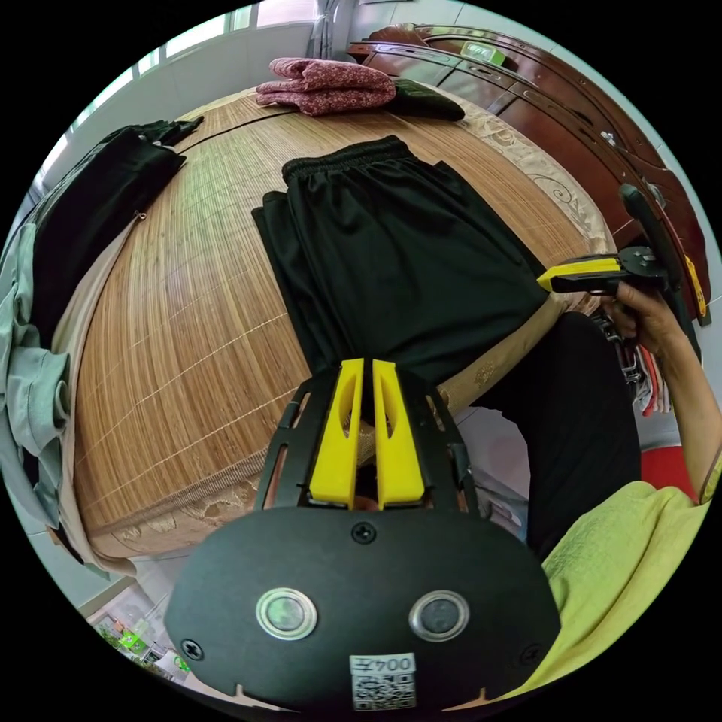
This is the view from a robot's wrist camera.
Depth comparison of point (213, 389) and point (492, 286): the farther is point (492, 286).
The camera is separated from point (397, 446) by 76 mm.
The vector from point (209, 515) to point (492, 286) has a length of 518 mm.
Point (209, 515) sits 198 mm from the camera.
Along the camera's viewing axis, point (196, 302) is 240 mm out.
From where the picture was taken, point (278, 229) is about 254 mm away.
